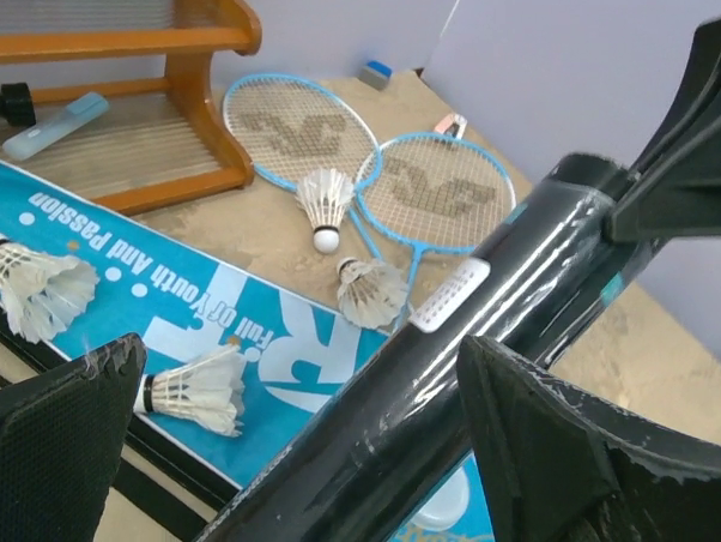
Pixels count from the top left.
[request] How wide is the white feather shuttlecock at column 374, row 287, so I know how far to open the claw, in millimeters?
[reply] It's about 66 millimeters across.
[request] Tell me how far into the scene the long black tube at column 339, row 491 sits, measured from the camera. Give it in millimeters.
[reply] I'd say 212 millimeters.
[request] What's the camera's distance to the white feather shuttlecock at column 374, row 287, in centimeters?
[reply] Roughly 50.0 centimeters from the viewpoint.
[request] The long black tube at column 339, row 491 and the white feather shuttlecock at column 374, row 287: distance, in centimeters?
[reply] roughly 29.8 centimeters
